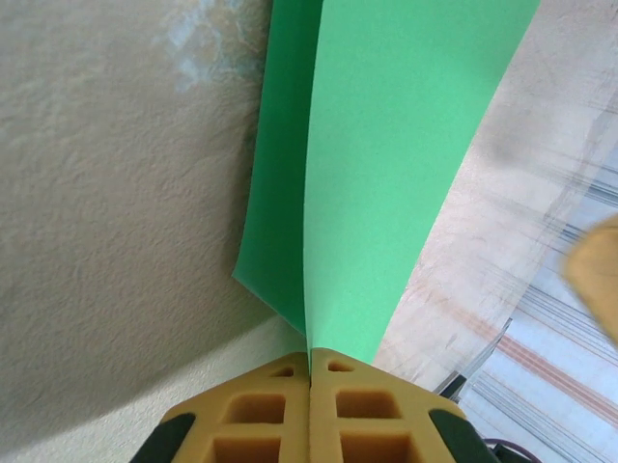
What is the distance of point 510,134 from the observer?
6.86 inches

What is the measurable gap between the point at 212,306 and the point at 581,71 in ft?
0.78

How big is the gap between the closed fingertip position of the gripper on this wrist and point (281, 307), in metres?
0.02

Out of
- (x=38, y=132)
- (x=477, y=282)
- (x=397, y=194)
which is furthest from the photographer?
(x=477, y=282)

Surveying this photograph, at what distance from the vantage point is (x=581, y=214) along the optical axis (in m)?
0.56

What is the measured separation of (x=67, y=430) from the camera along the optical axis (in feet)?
0.24

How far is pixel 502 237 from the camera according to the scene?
0.892 ft

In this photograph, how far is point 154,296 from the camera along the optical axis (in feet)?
0.24

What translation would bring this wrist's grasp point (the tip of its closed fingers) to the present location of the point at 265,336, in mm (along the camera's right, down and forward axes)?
(-12, -3, 14)

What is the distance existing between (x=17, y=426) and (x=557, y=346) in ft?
2.41

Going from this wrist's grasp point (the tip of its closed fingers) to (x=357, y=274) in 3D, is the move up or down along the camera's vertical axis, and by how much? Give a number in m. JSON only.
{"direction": "up", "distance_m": 0.020}

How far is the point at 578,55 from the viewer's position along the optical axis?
0.19m

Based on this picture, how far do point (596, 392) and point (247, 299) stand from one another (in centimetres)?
71.9

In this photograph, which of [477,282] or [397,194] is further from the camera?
[477,282]

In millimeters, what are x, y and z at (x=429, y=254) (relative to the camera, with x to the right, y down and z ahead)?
(58, 12, 175)

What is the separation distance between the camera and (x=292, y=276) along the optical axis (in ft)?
0.28

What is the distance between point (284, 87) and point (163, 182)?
0.03 metres

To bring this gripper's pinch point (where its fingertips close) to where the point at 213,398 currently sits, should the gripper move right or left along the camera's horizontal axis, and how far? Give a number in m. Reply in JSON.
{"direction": "left", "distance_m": 0.017}

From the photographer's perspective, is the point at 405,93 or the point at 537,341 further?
the point at 537,341

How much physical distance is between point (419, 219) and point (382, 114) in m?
0.06

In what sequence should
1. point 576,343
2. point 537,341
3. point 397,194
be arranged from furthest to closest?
1. point 537,341
2. point 576,343
3. point 397,194

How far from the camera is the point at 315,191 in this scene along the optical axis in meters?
0.08

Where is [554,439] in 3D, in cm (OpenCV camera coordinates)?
(42.6, 35.9, 63.6)

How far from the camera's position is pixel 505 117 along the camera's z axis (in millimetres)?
159

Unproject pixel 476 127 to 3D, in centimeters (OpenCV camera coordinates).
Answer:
(6.1, -3.6, 13.3)

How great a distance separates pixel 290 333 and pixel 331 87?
0.249ft

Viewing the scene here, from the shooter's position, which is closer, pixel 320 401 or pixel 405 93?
pixel 320 401
